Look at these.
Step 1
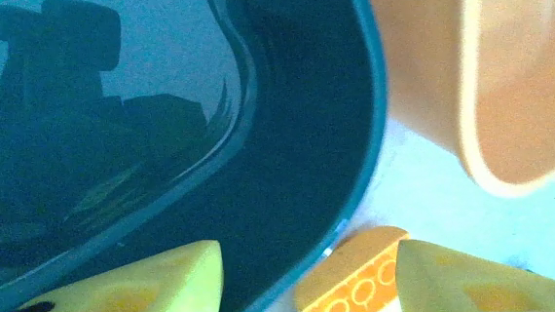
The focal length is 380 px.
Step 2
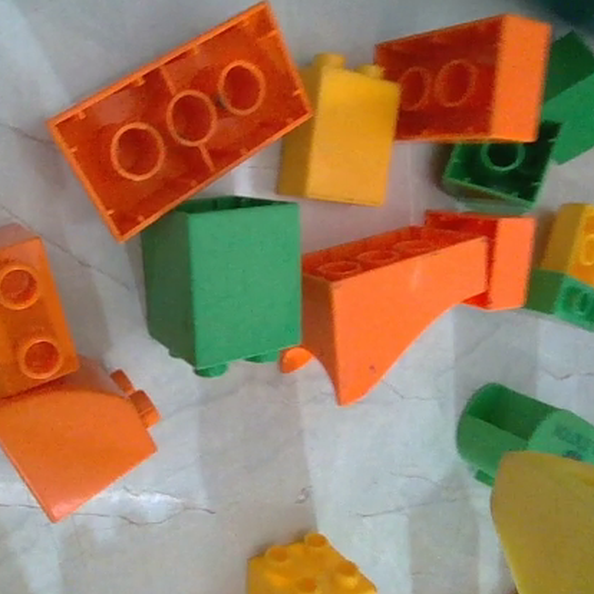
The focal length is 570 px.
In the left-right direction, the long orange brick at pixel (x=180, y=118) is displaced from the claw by 10 millimetres to the left.
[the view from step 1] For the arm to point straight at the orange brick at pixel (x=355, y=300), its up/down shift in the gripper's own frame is 82 millimetres down.
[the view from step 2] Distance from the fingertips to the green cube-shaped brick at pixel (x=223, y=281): 55 millimetres.
